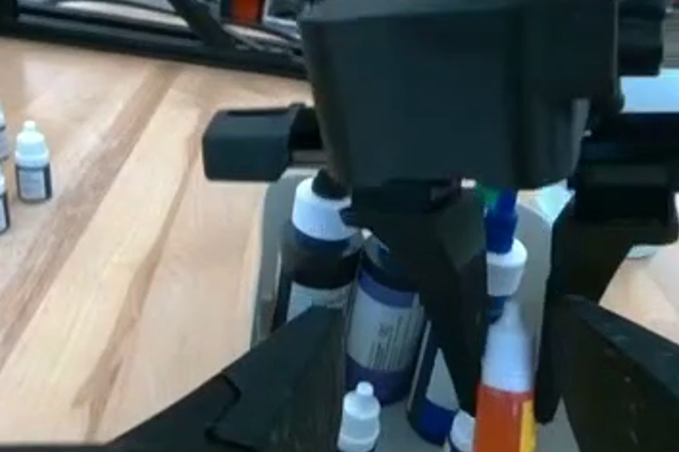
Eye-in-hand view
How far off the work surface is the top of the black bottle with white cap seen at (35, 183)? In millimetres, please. approx. 42 millimetres
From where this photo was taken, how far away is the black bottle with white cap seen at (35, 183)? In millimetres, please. approx. 374 millimetres
